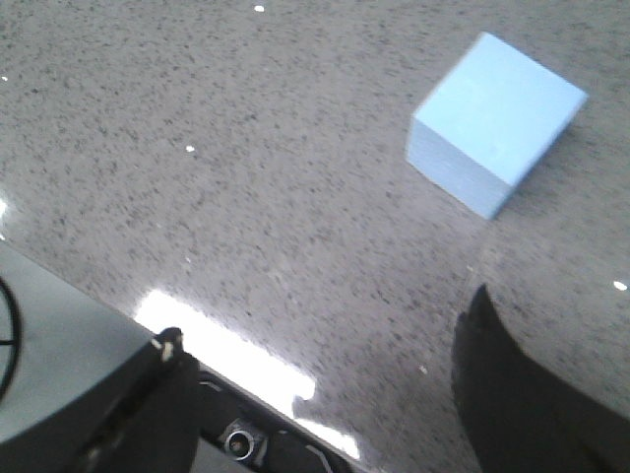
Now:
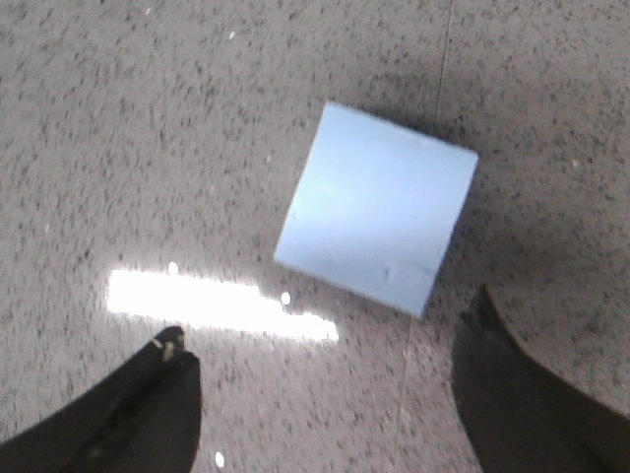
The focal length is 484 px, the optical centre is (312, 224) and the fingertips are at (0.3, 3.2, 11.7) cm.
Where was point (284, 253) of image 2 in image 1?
[425, 116]
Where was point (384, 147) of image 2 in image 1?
[518, 70]
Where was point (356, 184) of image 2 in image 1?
[491, 87]
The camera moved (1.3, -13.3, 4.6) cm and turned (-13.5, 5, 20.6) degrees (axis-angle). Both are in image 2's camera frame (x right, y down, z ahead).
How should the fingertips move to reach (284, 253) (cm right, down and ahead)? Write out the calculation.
Same point in image 1: (425, 116)
Lens distortion: small
With the camera's turn undone = (425, 116) rotated by (13.5, -5, -20.6) degrees = (320, -37)
Shift in y = -37 - 253 = -290 px
Pixels from centre = -37 - 224 = -261 px
Depth = (focal length × move down - pixels from centre × move ahead) / shift = (484 × (-13.3) - (-261) × 4.6) / (-290) = (-6437.2 - (-1200.6)) / (-290) = -5236.6 / (-290) = 18.1 cm
Right of the camera = (x - centre x) × depth / focal length = (284 - 312) × 18.1 / 484 = -1.0 cm
Down from the camera = (y - centre y) × depth / focal length = (253 - 224) × 18.1 / 484 = 1.1 cm
From the fingertips = (right, down, depth) - fingertips = (-1.0, 1.1, 18.1) - (0.3, 3.2, 11.7) = (-1.3, -2.1, 6.4) cm
Between the fingers? no
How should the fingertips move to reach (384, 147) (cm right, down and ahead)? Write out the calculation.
Same point in image 1: (518, 70)
Lens distortion: small
With the camera's turn undone = (518, 70) rotated by (13.5, -5, -20.6) degrees = (399, -124)
Shift in y = -124 - 147 = -271 px
Pixels from centre = -124 - 224 = -348 px
Depth = (focal length × move down - pixels from centre × move ahead) / shift = (484 × (-13.3) - (-348) × 4.6) / (-271) = (-6437.2 - (-1600.8)) / (-271) = -4836.4 / (-271) = 17.8 cm
Right of the camera = (x - centre x) × depth / focal length = (384 - 312) × 17.8 / 484 = 2.6 cm
Down from the camera = (y - centre y) × depth / focal length = (147 - 224) × 17.8 / 484 = -2.8 cm
From the fingertips = (right, down, depth) - fingertips = (2.6, -2.8, 17.8) - (0.3, 3.2, 11.7) = (2.3, -6.0, 6.1) cm
Between the fingers? no
